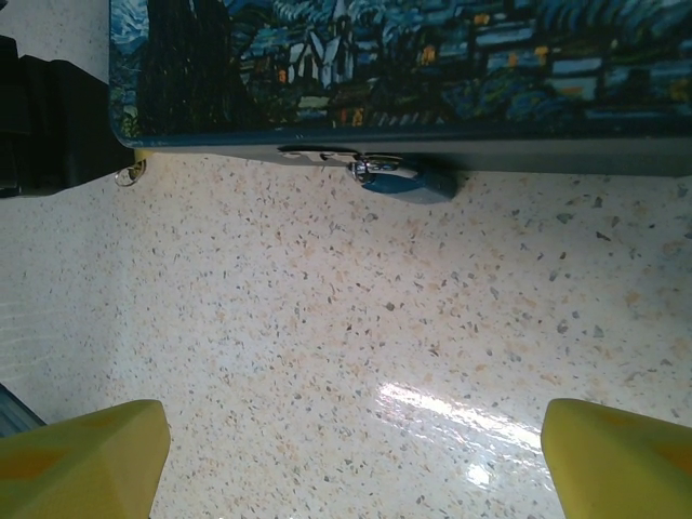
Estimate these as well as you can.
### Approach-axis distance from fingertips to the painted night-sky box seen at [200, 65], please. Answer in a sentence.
The approach-axis offset between the TCP and the painted night-sky box is 5.6 centimetres.

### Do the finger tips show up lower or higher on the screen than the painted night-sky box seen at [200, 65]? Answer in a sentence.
The finger tips are lower in the 2D image.

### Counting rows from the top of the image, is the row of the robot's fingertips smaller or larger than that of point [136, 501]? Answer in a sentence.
The row number is smaller for the robot's fingertips.

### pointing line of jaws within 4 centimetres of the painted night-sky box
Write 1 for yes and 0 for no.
0

